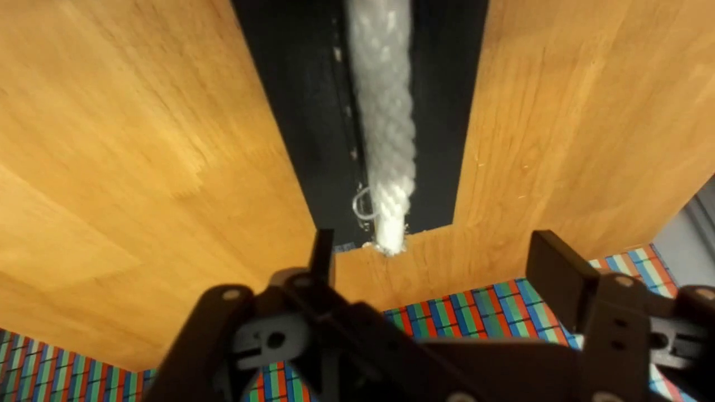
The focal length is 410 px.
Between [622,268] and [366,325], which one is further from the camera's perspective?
[622,268]

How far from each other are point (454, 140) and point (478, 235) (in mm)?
216

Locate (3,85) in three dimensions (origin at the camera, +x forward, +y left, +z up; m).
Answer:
(0.165, 0.144, 0.048)

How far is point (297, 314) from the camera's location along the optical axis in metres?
0.110

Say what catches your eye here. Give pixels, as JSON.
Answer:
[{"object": "thin strand", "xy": [356, 206]}, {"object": "white rope", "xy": [386, 122]}]

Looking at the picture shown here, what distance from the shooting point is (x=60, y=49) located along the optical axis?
159mm

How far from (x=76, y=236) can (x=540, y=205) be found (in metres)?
0.332

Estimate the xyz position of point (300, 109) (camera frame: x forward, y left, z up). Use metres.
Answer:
(0.127, 0.018, 0.029)

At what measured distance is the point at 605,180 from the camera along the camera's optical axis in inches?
12.70

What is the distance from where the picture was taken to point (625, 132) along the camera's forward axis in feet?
0.901

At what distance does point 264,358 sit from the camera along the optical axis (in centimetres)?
11.5

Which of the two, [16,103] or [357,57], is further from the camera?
[16,103]

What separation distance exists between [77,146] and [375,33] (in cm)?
16.8

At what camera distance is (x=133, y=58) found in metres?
0.167

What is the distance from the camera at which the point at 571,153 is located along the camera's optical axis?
0.929 ft

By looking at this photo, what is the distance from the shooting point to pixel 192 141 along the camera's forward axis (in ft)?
0.685

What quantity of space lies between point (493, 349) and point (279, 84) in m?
0.090

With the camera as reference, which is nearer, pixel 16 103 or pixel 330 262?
pixel 330 262
